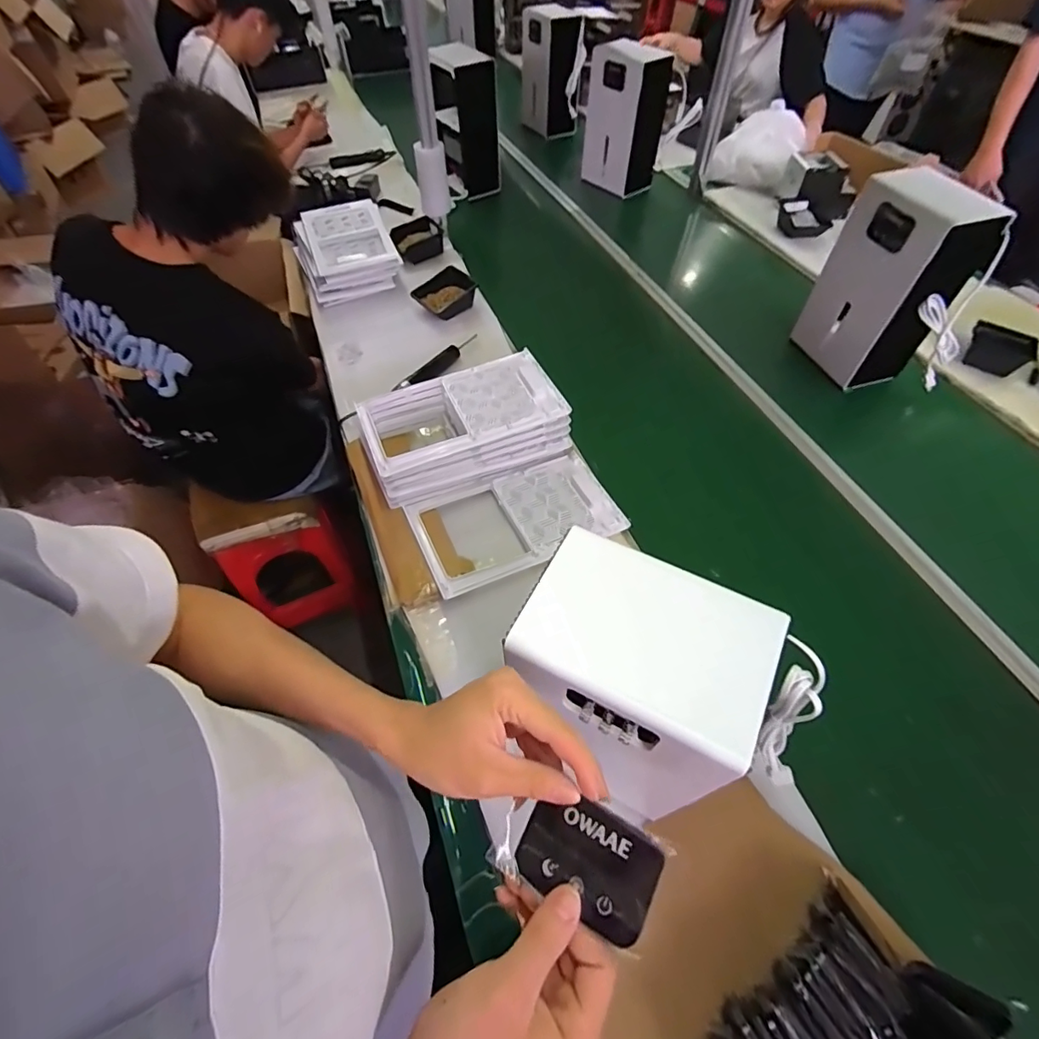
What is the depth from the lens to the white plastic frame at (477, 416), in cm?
91.9
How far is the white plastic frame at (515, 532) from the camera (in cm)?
88.7
